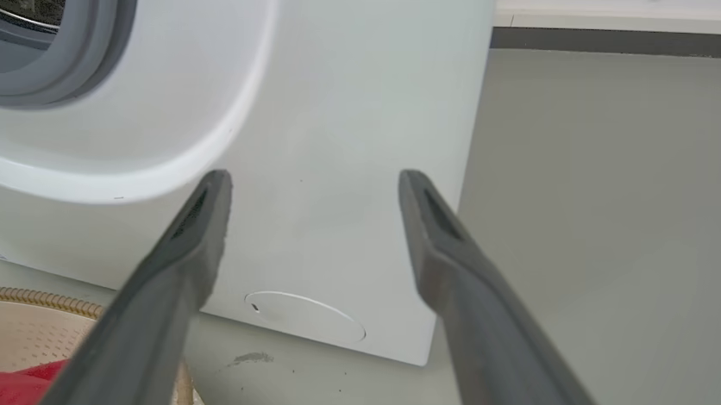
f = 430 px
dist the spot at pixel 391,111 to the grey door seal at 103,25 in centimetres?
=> ~14.9 centimeters.
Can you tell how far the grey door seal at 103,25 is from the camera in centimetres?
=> ~18.8 centimeters.
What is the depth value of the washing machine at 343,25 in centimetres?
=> ~14.9 centimeters.
